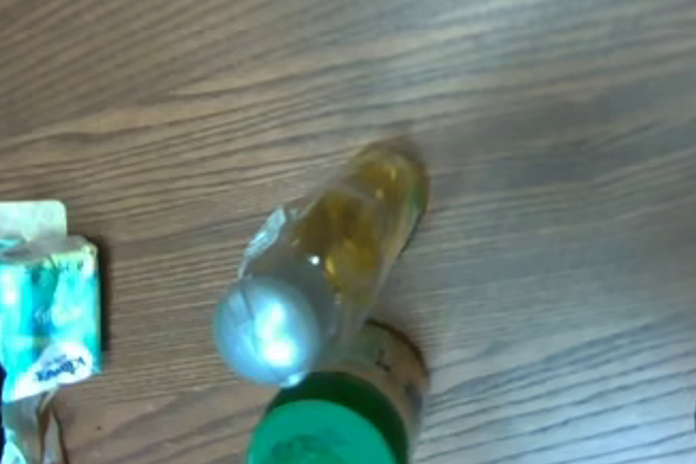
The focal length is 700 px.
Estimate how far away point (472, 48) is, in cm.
32.8
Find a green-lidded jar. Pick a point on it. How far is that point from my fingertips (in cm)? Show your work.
Where the fingertips would meet: at (367, 392), depth: about 9.5 cm
Green-lidded jar: at (328, 452), depth: about 27.8 cm
Ahead = object depth - fingertip depth = 27.8 - 9.5 = 18.3 cm
Right of the fingertips: about -1.6 cm
Down from the fingertips: about 9.1 cm
Distance = sqrt(ahead^2 + right^2 + down^2) = sqrt(18.3^2 + (-1.6)^2 + 9.1^2) = 20.5 cm
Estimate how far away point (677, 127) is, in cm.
31.2
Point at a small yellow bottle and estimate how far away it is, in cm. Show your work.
Position in the image: (324, 249)
Opposite edges: (262, 229), (377, 291)
Size in the image = sqrt((377 - 262)^2 + (291 - 229)^2) = 131 px
Real size: about 4.4 cm
Depth = focal length * real size / size in the image = 700 * 4.4 / 131 = 23.5 cm
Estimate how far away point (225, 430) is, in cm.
38.2
